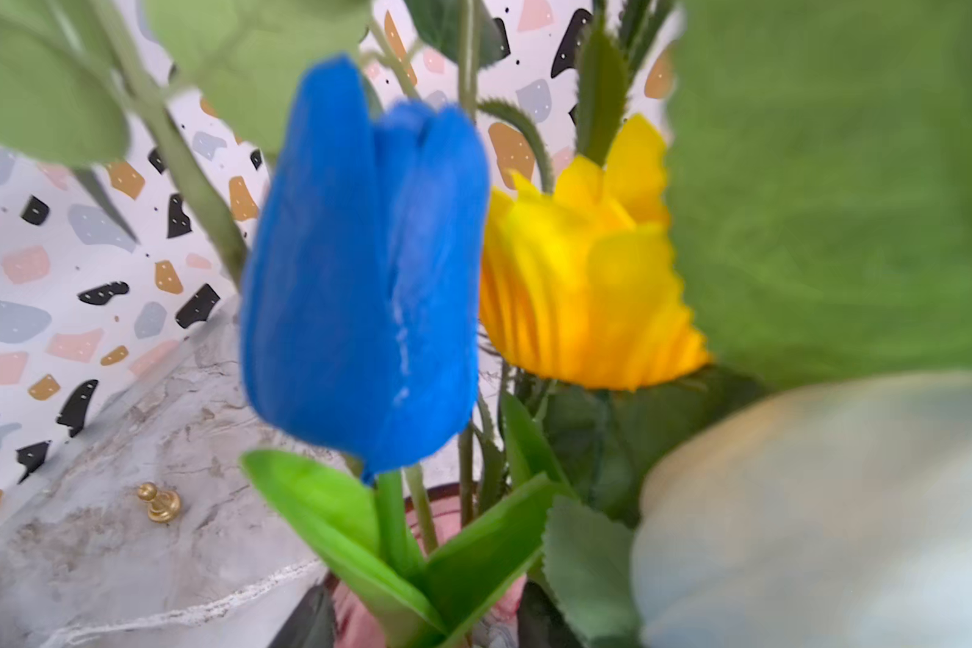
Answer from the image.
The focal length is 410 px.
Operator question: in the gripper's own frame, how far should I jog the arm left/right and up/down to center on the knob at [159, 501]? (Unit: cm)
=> left: 22.1 cm and down: 15.6 cm
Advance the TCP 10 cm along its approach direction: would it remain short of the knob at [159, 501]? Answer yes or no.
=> yes
